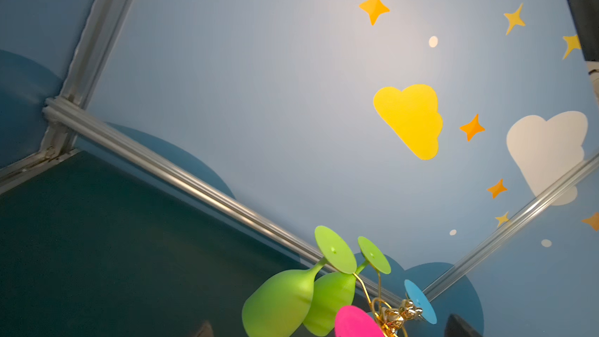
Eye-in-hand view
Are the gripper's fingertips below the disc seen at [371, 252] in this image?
Yes.
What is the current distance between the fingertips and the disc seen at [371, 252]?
Something like 32.6cm.
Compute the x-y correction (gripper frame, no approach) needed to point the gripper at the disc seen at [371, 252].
It's 7.9cm to the right and 18.0cm down in the gripper's frame.
